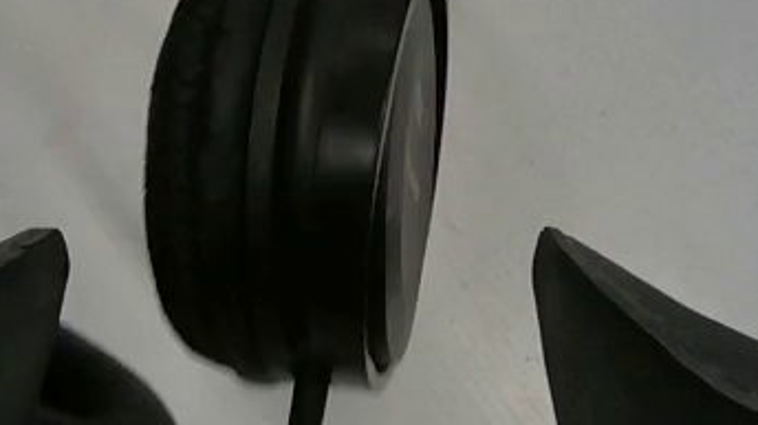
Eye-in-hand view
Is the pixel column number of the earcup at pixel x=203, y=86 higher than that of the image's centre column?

No.

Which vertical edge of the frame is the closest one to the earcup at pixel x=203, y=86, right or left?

Left.

